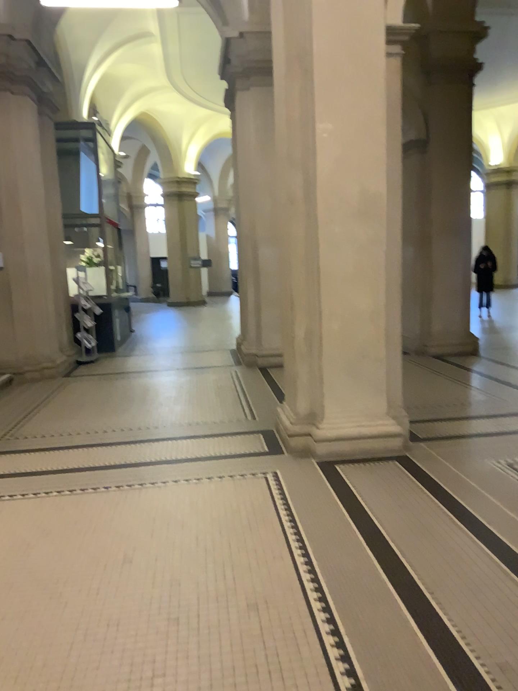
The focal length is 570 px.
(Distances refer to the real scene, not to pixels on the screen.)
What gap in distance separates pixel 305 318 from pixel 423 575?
2255 millimetres

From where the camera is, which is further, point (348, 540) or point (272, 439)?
point (272, 439)

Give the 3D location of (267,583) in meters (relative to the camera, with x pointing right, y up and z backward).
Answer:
(0.04, -1.17, -2.72)

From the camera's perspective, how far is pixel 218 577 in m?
2.78

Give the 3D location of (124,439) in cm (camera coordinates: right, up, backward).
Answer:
(-116, -89, -498)

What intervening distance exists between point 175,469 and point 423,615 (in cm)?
232

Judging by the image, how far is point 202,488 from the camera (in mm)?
3936

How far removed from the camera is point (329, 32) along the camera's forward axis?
412 centimetres

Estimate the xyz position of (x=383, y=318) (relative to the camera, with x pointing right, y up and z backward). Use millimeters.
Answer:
(971, 150, -4434)

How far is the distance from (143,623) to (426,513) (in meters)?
1.78

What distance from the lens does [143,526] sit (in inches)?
133

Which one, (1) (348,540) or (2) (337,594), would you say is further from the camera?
(1) (348,540)

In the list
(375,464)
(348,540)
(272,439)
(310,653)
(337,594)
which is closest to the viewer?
(310,653)

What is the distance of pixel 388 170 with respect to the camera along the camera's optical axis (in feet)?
14.2

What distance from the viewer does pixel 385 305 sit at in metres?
4.44

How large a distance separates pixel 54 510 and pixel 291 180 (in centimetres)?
294

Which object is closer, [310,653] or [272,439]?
[310,653]

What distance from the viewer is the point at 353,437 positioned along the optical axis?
14.5 feet

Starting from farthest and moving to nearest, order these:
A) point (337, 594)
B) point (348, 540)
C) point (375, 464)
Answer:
point (375, 464) > point (348, 540) > point (337, 594)

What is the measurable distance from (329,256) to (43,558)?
2.75 m

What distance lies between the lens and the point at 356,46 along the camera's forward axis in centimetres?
411

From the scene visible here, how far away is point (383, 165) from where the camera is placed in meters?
4.29

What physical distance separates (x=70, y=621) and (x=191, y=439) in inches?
98.7
